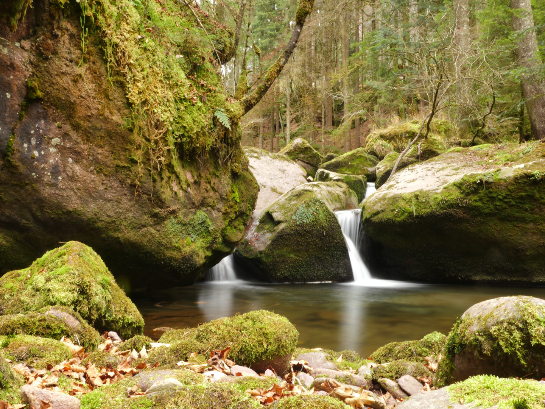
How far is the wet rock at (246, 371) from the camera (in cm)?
280.9
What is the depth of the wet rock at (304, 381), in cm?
291.0
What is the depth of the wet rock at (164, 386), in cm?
199.4
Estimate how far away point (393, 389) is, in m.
2.92
